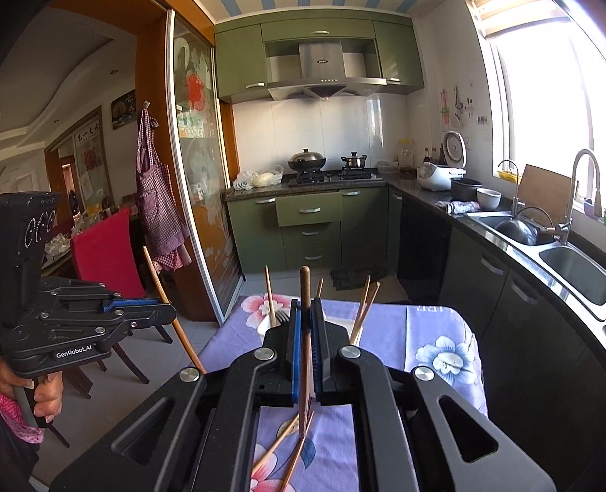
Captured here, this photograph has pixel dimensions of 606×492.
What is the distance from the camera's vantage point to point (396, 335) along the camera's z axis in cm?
47.4

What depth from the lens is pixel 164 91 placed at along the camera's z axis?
0.929 m

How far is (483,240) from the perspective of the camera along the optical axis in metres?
0.696

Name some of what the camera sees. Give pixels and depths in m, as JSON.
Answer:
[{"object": "chopstick", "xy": [304, 304], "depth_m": 0.127}]

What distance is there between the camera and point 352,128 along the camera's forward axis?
2.075m

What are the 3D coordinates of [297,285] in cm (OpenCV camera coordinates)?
(-4.2, 33.1, 197.8)

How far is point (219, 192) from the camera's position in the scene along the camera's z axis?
1.738 m

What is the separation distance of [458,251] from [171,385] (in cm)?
110.4

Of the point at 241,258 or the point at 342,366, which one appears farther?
the point at 241,258

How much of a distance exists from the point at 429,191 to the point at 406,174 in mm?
722

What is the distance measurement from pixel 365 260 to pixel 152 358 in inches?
73.92

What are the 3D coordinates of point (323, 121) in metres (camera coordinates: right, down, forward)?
(0.196, -1.196, 2.044)

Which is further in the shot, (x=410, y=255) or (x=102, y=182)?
(x=102, y=182)

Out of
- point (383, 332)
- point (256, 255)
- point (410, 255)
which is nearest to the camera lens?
point (383, 332)

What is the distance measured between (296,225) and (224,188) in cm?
69.5

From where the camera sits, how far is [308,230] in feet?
6.183

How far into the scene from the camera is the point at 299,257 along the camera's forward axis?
78.87 inches

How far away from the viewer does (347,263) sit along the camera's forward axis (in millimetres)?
2034
